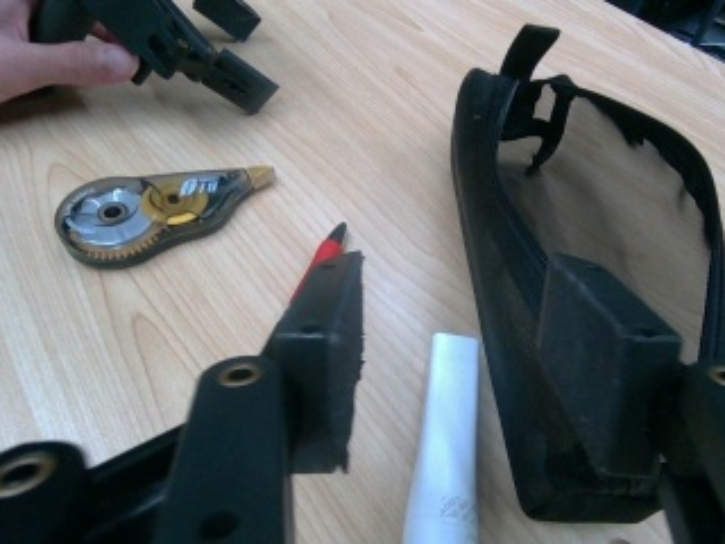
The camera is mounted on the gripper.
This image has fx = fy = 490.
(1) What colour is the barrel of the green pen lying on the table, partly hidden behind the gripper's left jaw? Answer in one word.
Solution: Red
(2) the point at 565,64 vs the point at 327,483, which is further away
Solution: The point at 565,64
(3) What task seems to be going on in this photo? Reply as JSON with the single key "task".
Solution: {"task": "handling small stationery items on a table with grippers, perhaps to put them in a pouch"}
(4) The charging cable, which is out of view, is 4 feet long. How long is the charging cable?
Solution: 4 feet long
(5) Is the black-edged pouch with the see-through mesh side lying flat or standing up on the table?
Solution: It is standing up on the table.
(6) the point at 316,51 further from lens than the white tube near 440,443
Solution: Yes
